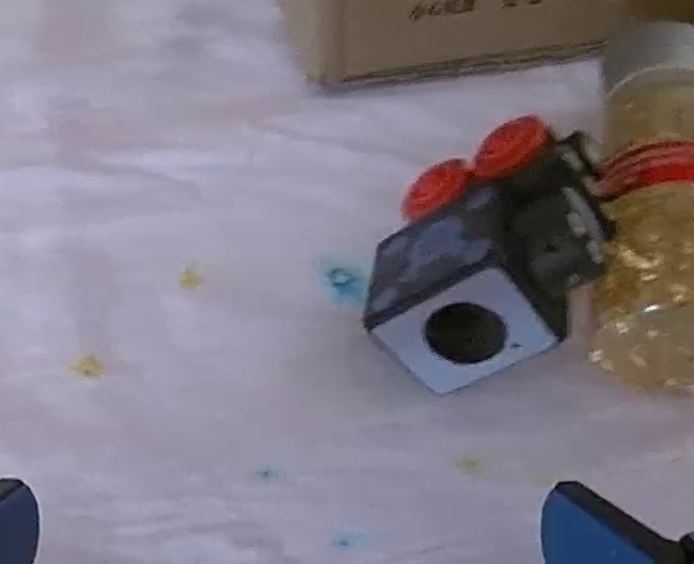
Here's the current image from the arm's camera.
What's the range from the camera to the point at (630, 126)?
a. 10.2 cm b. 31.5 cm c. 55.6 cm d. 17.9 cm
d
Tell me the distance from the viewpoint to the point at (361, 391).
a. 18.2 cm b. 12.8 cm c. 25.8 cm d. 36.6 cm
a
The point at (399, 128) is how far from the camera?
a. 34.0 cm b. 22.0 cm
b
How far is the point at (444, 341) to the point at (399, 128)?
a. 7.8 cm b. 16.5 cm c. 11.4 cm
a
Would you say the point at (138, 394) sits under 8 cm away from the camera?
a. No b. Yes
a
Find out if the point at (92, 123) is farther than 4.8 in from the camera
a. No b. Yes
b
